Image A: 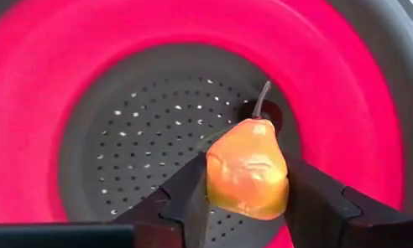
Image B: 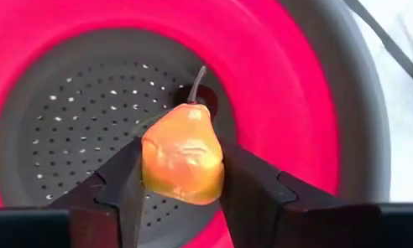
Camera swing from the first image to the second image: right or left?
right
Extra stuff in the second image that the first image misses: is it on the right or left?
right
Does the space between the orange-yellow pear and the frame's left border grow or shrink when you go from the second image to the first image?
grow
